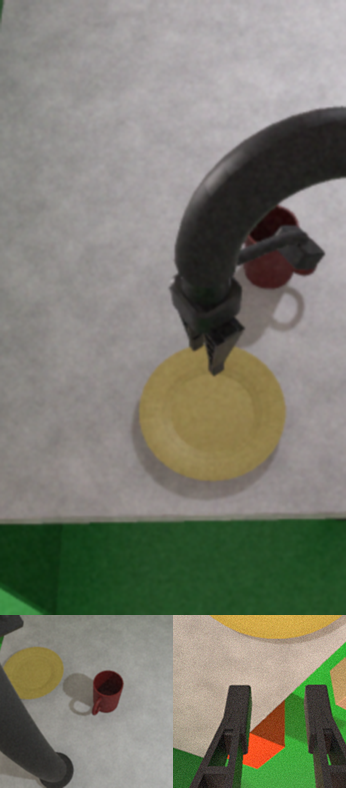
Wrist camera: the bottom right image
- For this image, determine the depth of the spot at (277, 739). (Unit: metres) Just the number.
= 1.469
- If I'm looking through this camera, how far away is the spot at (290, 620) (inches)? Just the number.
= 13.0
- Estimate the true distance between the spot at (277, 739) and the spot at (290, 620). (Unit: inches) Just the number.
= 46.2
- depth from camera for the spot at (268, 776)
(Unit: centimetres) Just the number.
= 251.3
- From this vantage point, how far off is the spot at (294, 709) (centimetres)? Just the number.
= 186.3
